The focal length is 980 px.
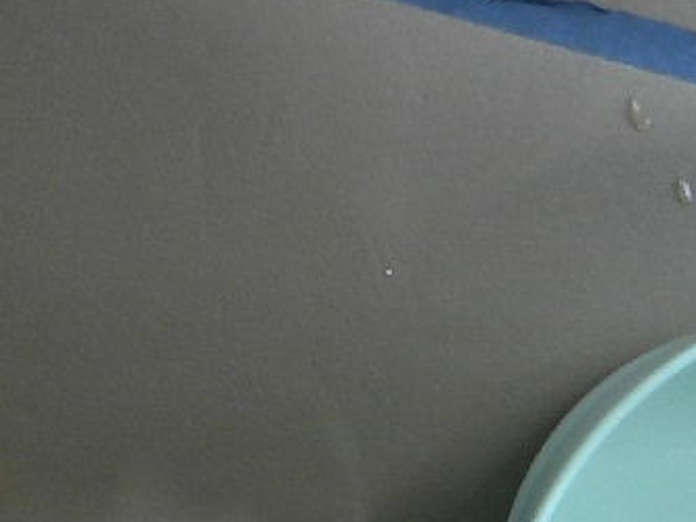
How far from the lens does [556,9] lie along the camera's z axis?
0.18 m

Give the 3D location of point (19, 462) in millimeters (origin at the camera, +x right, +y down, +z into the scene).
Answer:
(-57, 35, 180)

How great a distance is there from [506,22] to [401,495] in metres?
0.09

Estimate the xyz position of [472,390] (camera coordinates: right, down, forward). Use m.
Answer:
(0.024, 0.024, 0.184)

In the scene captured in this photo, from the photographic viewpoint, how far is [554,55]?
0.18 metres

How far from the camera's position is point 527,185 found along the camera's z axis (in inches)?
7.22

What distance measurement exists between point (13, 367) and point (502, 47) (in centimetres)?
10.6

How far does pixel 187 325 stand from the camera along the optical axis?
0.18 metres

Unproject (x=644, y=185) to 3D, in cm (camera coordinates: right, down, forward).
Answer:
(5.7, -1.5, 18.5)

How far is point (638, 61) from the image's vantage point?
0.602 ft

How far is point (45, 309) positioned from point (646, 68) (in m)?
0.12

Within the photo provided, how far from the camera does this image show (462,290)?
183 millimetres

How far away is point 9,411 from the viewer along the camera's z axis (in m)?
0.18

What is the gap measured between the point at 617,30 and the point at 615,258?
44 millimetres

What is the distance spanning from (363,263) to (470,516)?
5.2 cm

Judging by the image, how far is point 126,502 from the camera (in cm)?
18.2

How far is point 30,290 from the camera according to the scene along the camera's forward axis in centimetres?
17.9

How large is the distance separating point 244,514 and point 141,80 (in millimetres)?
81
